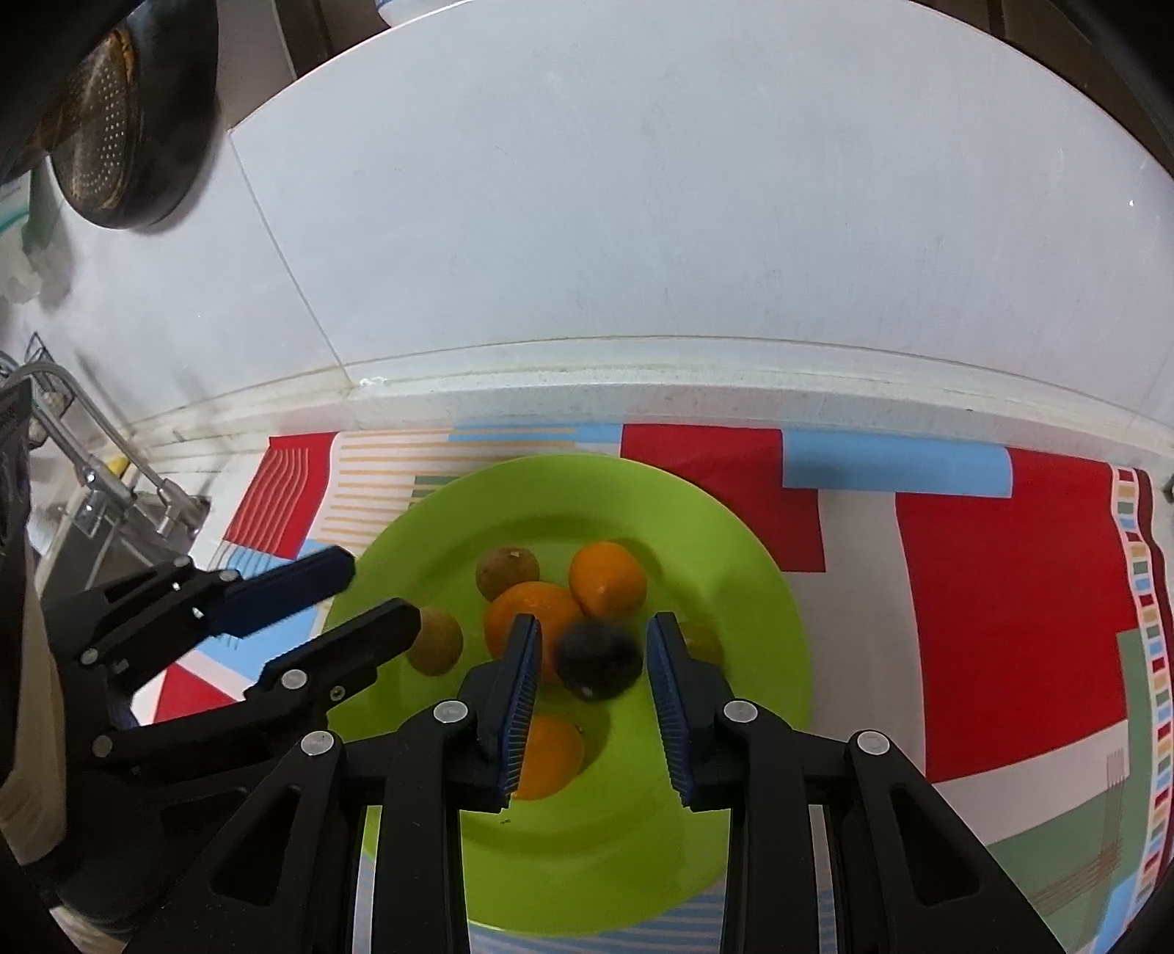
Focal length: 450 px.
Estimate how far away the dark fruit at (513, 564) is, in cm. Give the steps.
Physical span ≈ 2.8 cm
Opposite edges: (476, 582), (534, 555)
Apparent span = √((534 − 476)² + (582 − 555)²) = 64 px
Distance = focal length × physical span / apparent span = 450 × 2.8 / 64 = 19.7 cm
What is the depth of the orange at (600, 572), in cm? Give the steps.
Physical span ≈ 3.3 cm
Opposite edges: (582, 549), (632, 613)
Apparent span = √((632 − 582)² + (613 − 549)²) = 81 px
Distance = focal length × physical span / apparent span = 450 × 3.3 / 81 = 18.3 cm
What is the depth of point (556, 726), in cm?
14.4
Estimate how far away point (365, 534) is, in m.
0.25
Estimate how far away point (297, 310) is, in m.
0.22
